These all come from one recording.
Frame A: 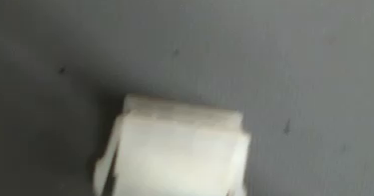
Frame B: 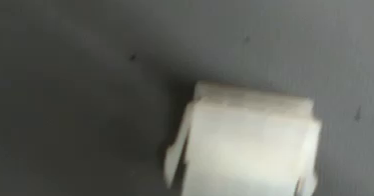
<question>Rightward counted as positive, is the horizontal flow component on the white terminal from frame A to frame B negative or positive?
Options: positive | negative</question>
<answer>positive</answer>
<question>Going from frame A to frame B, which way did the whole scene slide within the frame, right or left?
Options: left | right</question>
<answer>right</answer>
